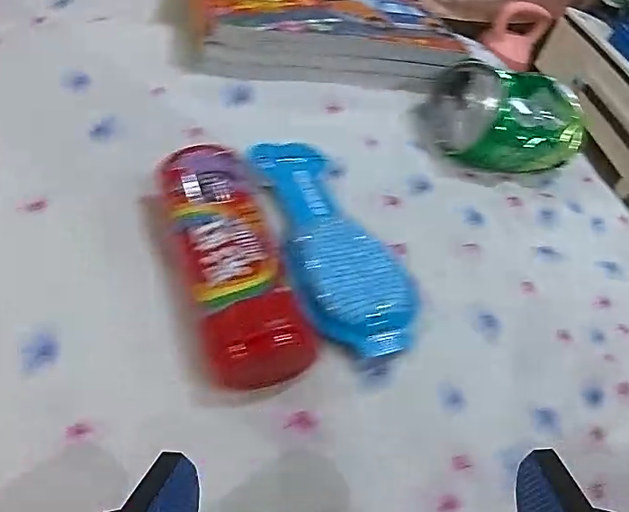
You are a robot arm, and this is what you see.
Which of the point at (342, 201) or the point at (366, 255) is the shorter distance from the camera?
point at (366, 255)
Which of the point at (322, 110) or the point at (12, 134) is the shorter distance from the camera?
point at (12, 134)
Which of the point at (440, 228) or the point at (86, 240) is the shorter distance from the camera?
point at (86, 240)
